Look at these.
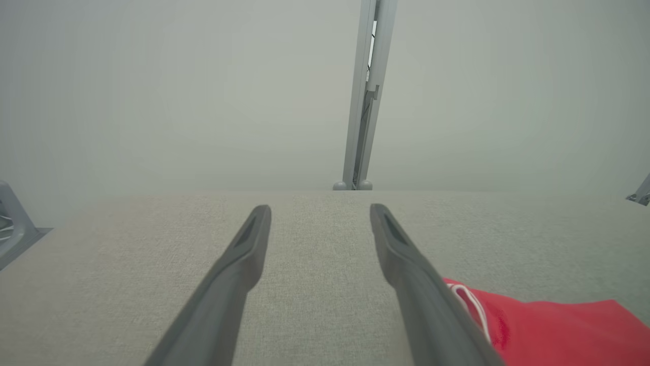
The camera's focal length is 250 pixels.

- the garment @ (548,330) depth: 17 cm
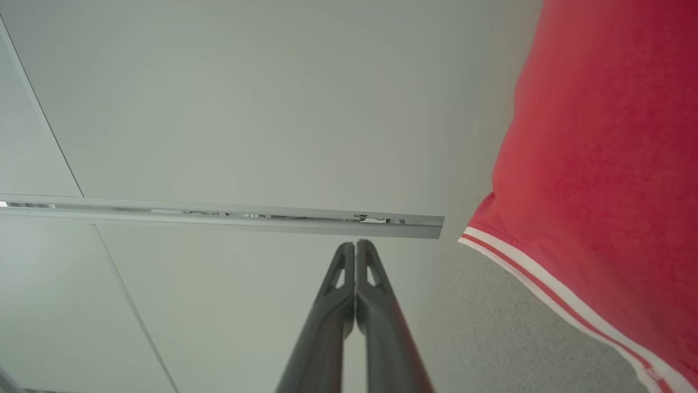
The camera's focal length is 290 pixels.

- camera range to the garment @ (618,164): 11 cm
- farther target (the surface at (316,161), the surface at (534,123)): the surface at (316,161)
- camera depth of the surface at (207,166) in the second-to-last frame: 68 cm
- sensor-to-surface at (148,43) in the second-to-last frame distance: 53 cm
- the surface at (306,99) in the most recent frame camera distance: 67 cm
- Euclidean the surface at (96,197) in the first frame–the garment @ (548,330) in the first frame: 99 cm
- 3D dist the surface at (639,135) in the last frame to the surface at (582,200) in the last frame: 3 cm
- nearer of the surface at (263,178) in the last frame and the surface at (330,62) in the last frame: the surface at (330,62) in the last frame
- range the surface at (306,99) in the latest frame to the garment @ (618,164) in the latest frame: 63 cm
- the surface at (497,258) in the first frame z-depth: 28 cm
